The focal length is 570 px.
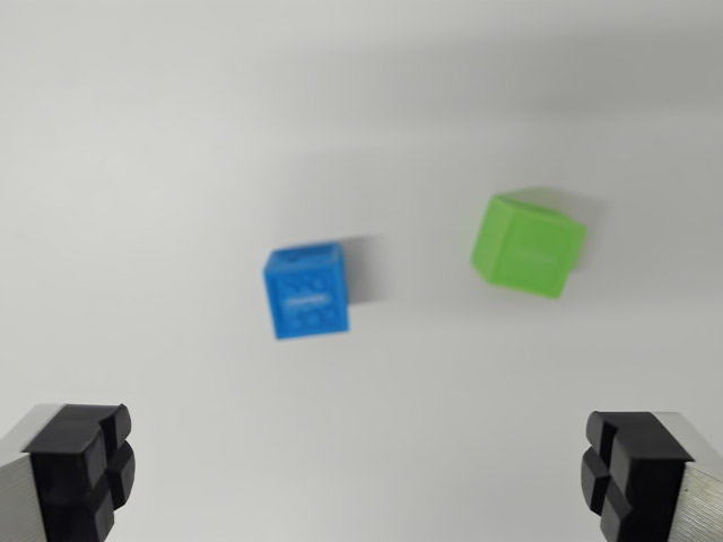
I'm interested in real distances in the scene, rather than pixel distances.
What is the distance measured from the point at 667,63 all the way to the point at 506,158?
0.129 metres

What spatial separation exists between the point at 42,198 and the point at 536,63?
1.218 ft

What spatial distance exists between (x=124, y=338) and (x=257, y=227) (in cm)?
14.1

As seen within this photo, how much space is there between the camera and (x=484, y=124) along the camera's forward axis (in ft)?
1.379

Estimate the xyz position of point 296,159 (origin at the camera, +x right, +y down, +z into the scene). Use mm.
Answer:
(-54, -83, 422)

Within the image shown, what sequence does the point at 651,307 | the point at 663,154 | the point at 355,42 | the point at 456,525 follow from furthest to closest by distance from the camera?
the point at 456,525, the point at 651,307, the point at 663,154, the point at 355,42

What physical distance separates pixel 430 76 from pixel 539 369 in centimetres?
25.2

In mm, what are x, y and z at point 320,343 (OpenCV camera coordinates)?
(-41, 58, 466)

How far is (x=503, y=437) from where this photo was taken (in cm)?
49.8

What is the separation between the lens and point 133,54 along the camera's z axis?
1.304ft

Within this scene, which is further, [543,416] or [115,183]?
[543,416]

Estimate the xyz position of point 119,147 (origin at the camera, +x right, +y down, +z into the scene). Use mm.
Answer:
(-181, -91, 415)

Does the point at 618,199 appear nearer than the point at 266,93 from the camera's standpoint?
No

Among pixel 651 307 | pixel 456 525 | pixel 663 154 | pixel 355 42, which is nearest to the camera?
pixel 355 42

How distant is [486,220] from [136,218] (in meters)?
0.263

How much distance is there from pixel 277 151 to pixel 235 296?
118 mm

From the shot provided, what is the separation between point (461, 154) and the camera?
42.6cm

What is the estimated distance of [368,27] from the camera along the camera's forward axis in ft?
1.307

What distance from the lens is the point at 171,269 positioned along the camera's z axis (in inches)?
17.44

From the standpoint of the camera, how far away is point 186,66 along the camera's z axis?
40.1 cm

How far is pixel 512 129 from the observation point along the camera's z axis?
16.61 inches

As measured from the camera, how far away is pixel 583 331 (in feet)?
1.544

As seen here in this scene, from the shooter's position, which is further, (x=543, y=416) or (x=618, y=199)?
(x=543, y=416)
